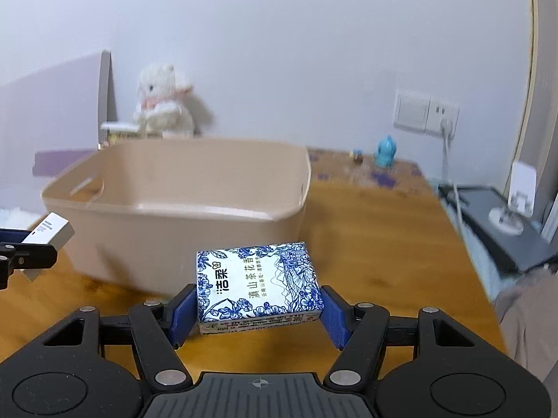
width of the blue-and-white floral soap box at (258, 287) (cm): 6
